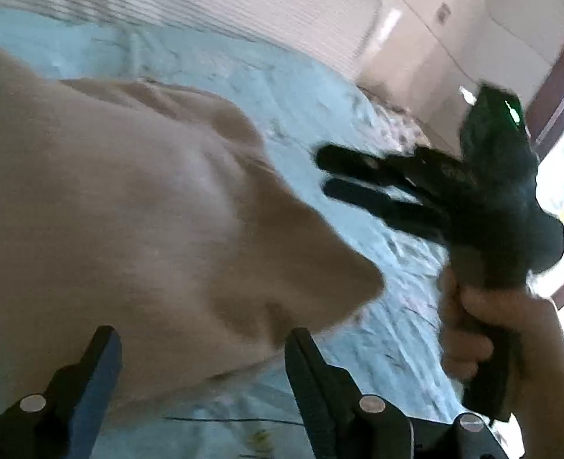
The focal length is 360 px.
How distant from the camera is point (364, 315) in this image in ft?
0.97

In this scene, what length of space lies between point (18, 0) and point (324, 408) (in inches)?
20.57

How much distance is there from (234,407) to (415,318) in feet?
0.73

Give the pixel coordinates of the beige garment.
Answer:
(141, 223)

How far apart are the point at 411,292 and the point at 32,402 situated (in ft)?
1.19

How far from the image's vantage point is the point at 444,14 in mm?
1220

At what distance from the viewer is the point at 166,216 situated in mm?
177

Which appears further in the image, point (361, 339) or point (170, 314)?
point (361, 339)

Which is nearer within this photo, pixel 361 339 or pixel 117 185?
pixel 117 185

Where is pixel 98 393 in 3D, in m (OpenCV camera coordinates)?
(-0.047, 0.044, 0.079)

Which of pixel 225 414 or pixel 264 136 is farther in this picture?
pixel 264 136

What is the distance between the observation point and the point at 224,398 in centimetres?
18.4

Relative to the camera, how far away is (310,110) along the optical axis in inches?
22.37

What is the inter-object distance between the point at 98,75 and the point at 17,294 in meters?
0.28

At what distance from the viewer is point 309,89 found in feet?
2.06

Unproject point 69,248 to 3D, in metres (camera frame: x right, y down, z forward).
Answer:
(-0.095, 0.008, 0.140)

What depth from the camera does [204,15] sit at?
511mm

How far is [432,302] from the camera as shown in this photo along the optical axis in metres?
0.38
